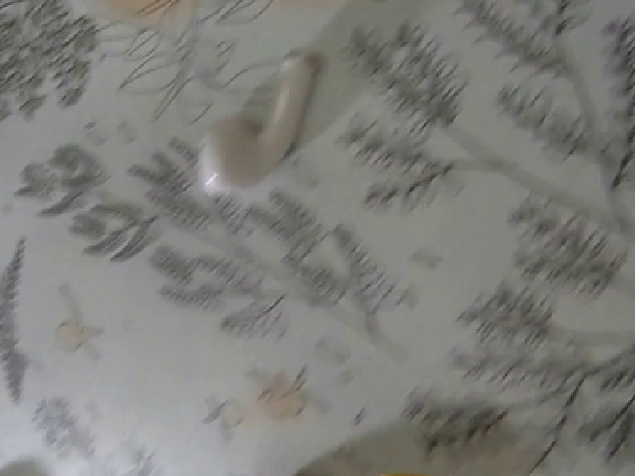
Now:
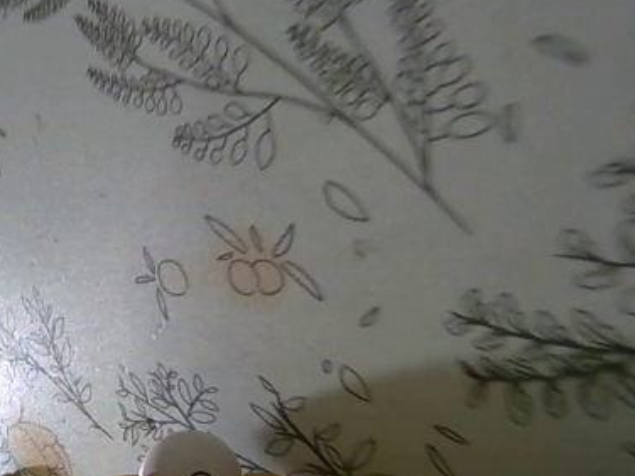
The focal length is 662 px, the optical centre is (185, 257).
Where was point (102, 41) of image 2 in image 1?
[167, 271]
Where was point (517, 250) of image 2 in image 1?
[429, 366]
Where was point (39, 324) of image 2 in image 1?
[134, 464]
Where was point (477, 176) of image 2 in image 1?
[399, 328]
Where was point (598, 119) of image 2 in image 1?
[450, 292]
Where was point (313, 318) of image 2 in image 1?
[324, 425]
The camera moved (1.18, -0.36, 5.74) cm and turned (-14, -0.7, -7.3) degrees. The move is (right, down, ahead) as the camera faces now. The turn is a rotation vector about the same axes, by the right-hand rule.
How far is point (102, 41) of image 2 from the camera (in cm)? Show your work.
In image 1: (167, 271)
Lens distortion: small
Without the rotation = (167, 271) rotated by (14, 0.7, 7.3) degrees = (184, 105)
Parallax in x = 184 - 102 = 82 px
Pixels from centre = 184 - 185 = -1 px
Depth = (focal length * move right - pixels from centre * move ahead) / parallax = (662 * 1.18 - (-1) * 5.74) / 82 = (781.16 - (-5.74)) / 82 = 786.9 / 82 = 9.6 cm
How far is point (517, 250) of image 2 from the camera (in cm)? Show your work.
In image 1: (429, 366)
Lens distortion: small
Without the rotation = (429, 366) rotated by (14, 0.7, 7.3) degrees = (429, 234)
Parallax in x = 429 - 517 = -88 px
Pixels from centre = 429 - 185 = 244 px
Depth = (focal length * move right - pixels from centre * move ahead) / parallax = (662 * 1.18 - 244 * 5.74) / (-88) = (781.16 - 1400.56) / (-88) = -619.4 / (-88) = 7.0 cm
